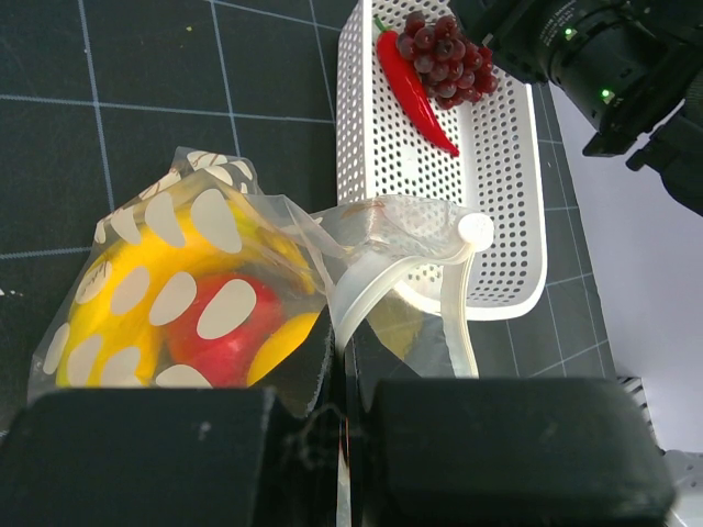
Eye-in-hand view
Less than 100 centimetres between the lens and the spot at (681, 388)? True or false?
True
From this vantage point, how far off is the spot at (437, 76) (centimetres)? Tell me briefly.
Measured from the camera, the spot at (437, 76) is 44.1 centimetres away.
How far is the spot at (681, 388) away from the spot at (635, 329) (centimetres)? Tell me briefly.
From the spot at (681, 388) to the spot at (635, 329) it is 10.5 centimetres.
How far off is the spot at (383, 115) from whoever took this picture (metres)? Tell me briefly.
The spot at (383, 115) has a depth from the camera of 0.471 metres.
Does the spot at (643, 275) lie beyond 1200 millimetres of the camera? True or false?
False
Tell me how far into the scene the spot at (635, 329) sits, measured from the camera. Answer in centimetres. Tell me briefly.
From where the picture was taken, the spot at (635, 329) is about 70.3 centimetres away.
